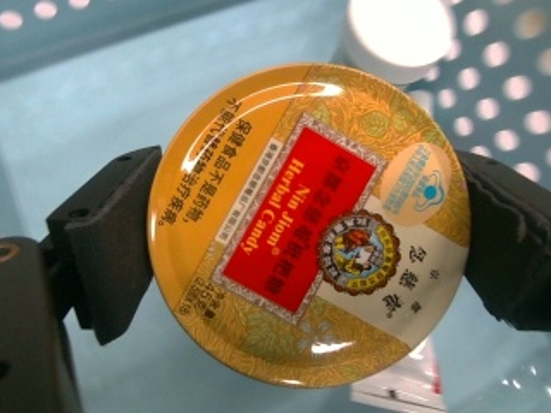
How wide is the round yellow candy tin, for grasping purposes (centimetres)? Roughly is fine. Just the number.
6

